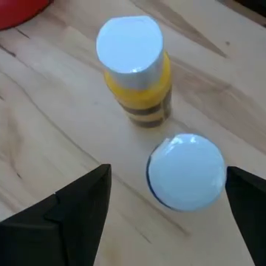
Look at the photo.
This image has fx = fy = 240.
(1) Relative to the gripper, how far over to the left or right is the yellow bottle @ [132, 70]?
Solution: Left 17 millimetres.
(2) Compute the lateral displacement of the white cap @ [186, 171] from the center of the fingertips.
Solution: Right 3 millimetres.
